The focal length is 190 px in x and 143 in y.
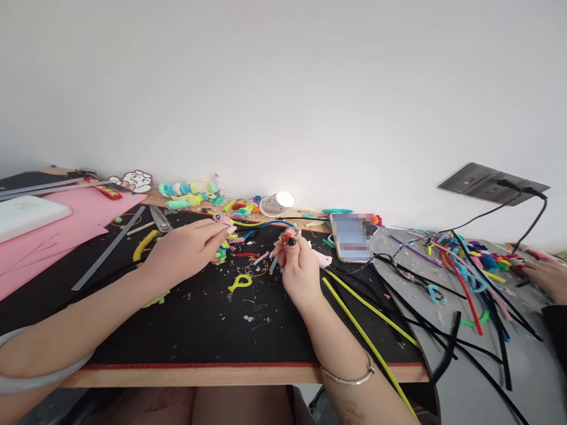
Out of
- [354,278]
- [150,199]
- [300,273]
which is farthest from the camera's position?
[150,199]

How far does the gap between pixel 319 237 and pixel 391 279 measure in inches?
7.27

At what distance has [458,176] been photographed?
1.343 ft

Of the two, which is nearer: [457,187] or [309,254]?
[309,254]

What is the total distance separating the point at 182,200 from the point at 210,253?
0.679ft

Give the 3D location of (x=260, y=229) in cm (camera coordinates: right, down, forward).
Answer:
(-4.7, 4.9, 39.5)

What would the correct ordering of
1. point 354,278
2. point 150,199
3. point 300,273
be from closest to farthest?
point 300,273
point 354,278
point 150,199

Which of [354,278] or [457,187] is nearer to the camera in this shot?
[354,278]

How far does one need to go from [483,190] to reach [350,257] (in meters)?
0.409

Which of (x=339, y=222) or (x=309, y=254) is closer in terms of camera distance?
(x=309, y=254)

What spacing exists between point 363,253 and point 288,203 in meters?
0.216

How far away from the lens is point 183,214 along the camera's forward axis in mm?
391

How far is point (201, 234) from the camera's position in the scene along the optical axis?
0.239m

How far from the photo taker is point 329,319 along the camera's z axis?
232 millimetres

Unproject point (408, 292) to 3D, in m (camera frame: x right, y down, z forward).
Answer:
(0.247, 0.209, 0.355)

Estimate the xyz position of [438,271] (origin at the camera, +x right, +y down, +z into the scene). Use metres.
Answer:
(0.368, 0.186, 0.426)

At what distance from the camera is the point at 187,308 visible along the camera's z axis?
0.252 metres

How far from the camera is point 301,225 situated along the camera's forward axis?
465 millimetres

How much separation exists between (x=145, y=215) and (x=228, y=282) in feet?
0.752

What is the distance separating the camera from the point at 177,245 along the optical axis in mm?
219

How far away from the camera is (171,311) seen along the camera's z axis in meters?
0.245

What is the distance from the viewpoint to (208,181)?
0.419m

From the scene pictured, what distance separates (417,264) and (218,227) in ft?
1.524
